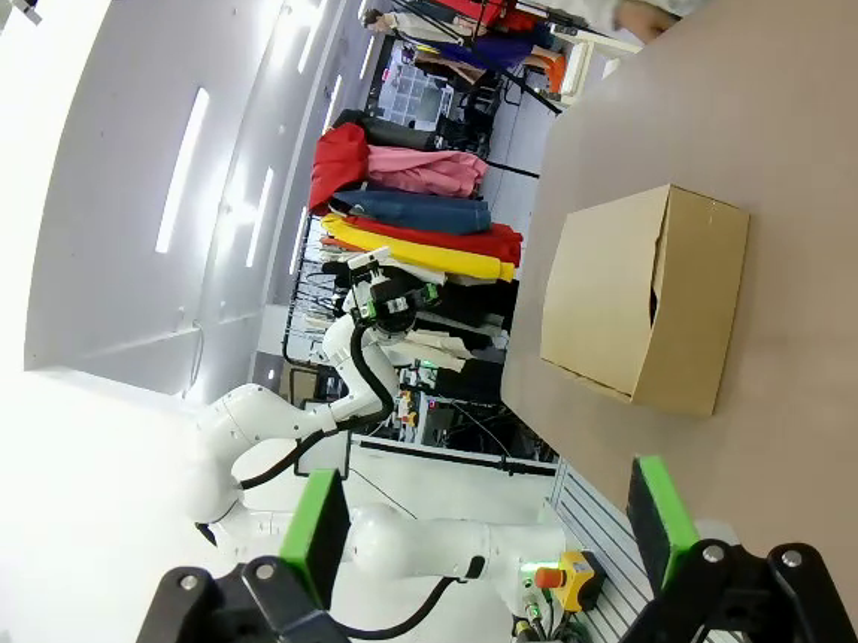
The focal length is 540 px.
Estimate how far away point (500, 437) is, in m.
3.467
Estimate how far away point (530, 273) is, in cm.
106.9
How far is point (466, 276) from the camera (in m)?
2.085
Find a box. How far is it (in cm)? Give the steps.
Pixel: (648, 263)
Endpoints: (619, 398), (666, 187)
Size in pixels = sqrt((666 - 619)^2 + (398 - 187)^2) = 216 px
Real size: about 18.1 cm
Distance = focal length * real size / size in pixels = 540 * 18.1 / 216 = 45.2 cm
